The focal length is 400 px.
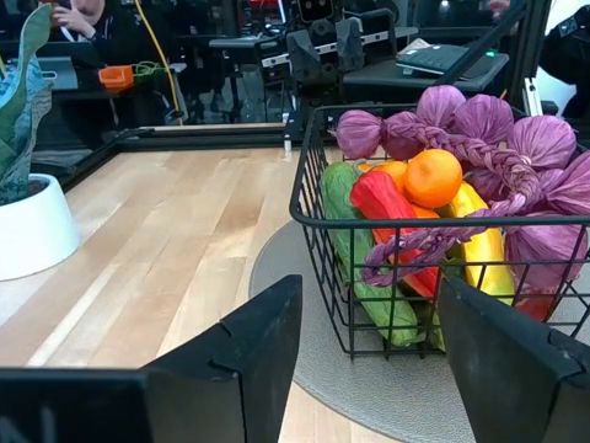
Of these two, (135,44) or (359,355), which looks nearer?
(359,355)

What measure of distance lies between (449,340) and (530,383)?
0.031 m

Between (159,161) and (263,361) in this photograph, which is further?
(159,161)

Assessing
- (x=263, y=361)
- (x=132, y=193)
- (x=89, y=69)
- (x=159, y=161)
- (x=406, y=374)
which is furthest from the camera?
(x=89, y=69)

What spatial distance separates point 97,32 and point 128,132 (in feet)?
5.133

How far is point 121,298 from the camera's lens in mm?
372

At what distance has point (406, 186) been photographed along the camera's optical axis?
290 mm

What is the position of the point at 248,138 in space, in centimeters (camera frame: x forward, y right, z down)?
(74.3, -8.2, -15.2)

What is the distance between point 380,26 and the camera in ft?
1.647

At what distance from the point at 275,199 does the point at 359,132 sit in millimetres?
190

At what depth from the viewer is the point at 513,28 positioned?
2.058 feet

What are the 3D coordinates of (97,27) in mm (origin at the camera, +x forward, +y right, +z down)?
(2050, -957, -947)

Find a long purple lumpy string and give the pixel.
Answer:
(518, 160)

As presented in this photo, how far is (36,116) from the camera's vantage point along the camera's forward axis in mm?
395

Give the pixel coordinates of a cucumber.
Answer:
(357, 266)

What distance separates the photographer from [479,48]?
627 mm

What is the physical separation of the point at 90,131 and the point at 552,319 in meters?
2.523

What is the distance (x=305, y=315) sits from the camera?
1.082 feet

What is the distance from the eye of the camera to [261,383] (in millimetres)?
69
